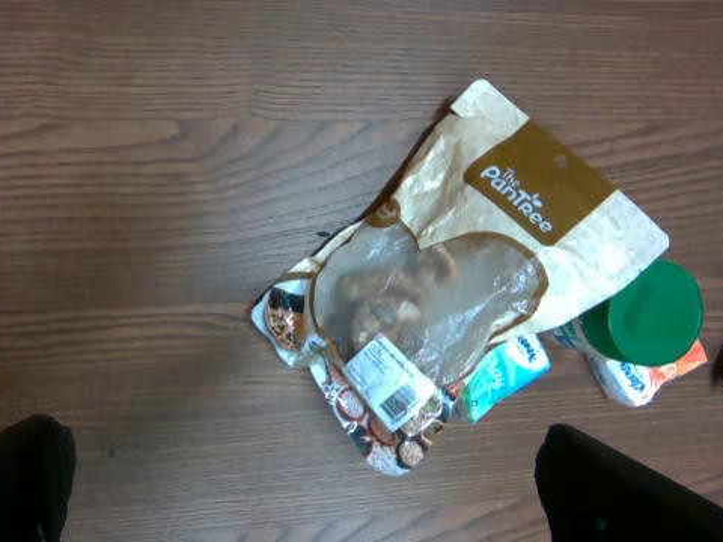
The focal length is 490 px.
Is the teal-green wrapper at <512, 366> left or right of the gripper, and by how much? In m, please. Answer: 0.144 right
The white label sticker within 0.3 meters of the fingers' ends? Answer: Yes.
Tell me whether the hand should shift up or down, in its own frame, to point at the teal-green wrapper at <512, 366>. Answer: down
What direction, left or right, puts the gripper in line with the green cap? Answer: right
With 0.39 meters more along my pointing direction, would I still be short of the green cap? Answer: No.
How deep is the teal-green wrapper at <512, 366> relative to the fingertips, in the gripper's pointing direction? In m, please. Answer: 0.201
